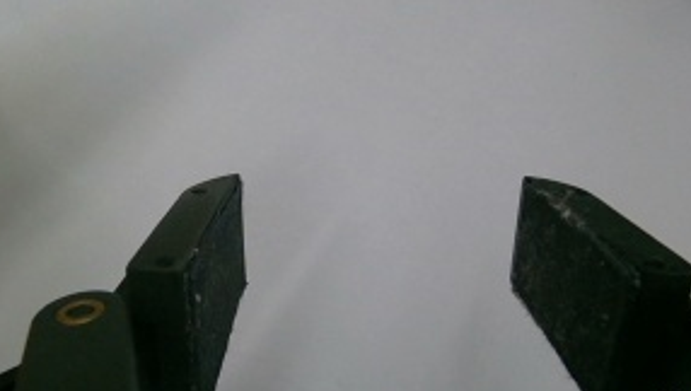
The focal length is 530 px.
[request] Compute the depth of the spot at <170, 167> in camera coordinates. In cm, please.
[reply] roughly 18.1 centimetres
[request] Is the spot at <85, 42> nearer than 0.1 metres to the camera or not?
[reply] nope
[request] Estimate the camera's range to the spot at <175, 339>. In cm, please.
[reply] roughly 7.3 centimetres
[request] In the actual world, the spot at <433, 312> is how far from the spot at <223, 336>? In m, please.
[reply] roughly 0.108 metres
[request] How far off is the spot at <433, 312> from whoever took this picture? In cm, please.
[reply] roughly 18.3 centimetres
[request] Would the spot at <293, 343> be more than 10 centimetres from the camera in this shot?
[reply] yep
